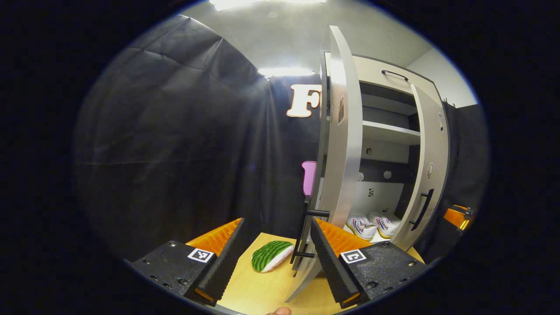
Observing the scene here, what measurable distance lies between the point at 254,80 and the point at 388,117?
76.5cm

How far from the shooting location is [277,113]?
34.09 inches

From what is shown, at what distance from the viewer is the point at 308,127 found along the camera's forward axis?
0.811 metres

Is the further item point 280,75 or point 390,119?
point 280,75

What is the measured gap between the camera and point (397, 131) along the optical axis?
1.082 feet

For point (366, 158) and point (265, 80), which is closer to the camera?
point (366, 158)

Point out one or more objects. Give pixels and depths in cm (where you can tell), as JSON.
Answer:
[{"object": "tall pale grey shoe cabinet", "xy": [385, 131], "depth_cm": 37.3}, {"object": "green-striped watermelon-slice toy", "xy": [271, 255]}]

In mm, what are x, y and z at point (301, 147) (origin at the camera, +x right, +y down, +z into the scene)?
(133, -81, 831)

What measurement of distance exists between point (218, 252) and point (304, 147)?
0.794 metres

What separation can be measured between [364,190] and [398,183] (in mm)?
207

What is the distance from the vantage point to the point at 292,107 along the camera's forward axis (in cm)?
83.5

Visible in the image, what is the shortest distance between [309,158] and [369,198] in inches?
16.95

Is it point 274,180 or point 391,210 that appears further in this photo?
point 274,180

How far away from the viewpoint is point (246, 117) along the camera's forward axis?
0.685m

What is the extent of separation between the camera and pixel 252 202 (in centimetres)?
80.6

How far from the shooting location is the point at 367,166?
572mm

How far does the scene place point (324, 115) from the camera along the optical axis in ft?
1.052

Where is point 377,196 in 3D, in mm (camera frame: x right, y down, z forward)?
(491, 209, 557)
